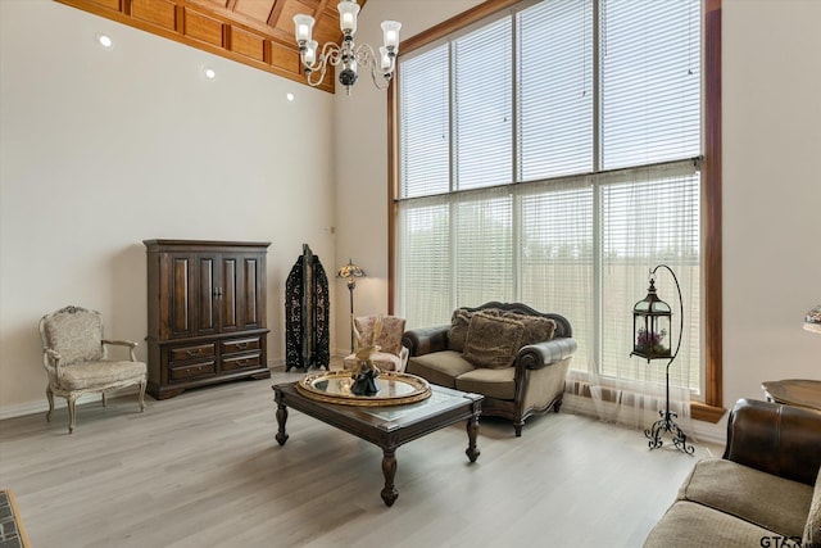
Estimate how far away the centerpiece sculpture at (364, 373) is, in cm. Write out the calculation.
Opposite edges: (366, 345), (365, 396)
True span ≈ 38.1 cm
Span in pixels = √((366 − 365)² + (396 − 345)²) = 51 px
Focal length ≈ 450 px
Depth = focal length × true span / span in pixels = 450 × 38.1 / 51 = 336.2 cm
